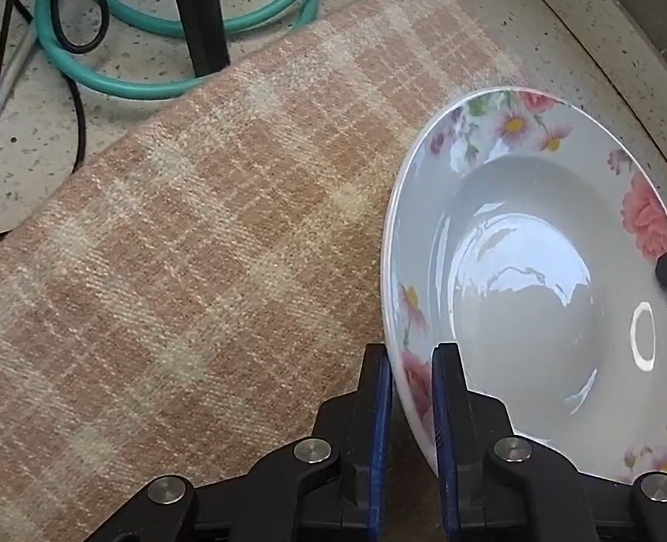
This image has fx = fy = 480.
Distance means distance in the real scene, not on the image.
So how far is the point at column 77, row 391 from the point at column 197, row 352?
Best guess: 4.0 cm.
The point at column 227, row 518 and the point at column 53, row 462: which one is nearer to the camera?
The point at column 227, row 518 is closest.
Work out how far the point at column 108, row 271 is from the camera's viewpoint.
13.2 cm.
